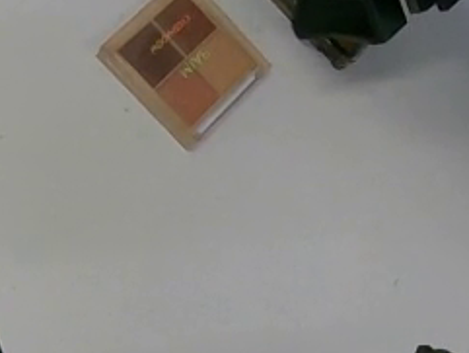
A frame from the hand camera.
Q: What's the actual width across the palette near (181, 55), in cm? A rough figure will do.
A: 7 cm
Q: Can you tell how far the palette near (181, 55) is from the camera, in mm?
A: 395 mm
